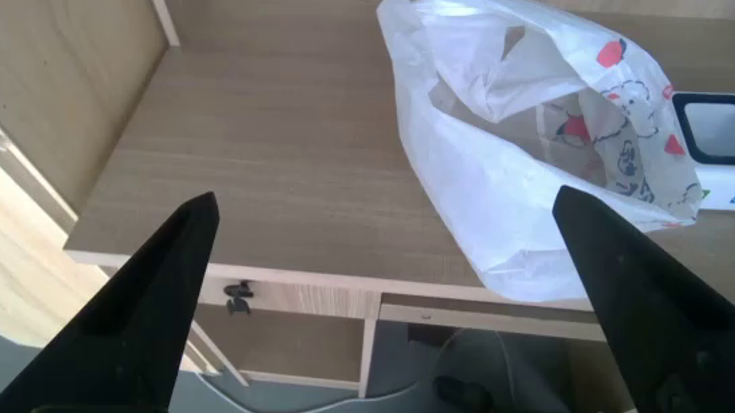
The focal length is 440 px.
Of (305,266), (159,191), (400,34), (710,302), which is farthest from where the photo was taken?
(159,191)

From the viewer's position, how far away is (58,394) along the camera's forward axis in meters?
0.067

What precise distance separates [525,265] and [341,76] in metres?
0.357

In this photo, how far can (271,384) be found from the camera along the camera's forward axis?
101.9 centimetres

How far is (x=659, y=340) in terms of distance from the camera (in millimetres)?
89

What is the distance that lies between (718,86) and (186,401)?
3.735 ft

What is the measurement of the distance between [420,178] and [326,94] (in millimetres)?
245

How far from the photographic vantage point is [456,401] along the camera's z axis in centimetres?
102.0

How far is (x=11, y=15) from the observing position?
1.210ft

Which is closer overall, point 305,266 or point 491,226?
point 491,226

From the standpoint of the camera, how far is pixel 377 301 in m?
0.497

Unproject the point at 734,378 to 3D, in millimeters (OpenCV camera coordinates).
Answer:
(59, 28, 73)

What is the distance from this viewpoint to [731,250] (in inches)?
18.31

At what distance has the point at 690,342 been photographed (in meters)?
0.081

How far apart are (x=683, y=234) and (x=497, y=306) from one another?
0.659 ft

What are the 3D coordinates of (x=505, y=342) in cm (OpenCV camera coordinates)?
(34.6, 34.4, 111.6)

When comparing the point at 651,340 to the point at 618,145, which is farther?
the point at 618,145

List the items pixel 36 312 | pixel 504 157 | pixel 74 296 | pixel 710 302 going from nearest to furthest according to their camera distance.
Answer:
pixel 710 302 < pixel 504 157 < pixel 74 296 < pixel 36 312

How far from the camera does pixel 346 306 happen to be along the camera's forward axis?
515 millimetres

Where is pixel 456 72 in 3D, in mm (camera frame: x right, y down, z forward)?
(95, -143, 488)

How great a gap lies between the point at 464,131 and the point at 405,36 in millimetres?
104

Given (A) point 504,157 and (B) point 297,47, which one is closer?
(A) point 504,157

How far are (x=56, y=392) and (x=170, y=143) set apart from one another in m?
0.480
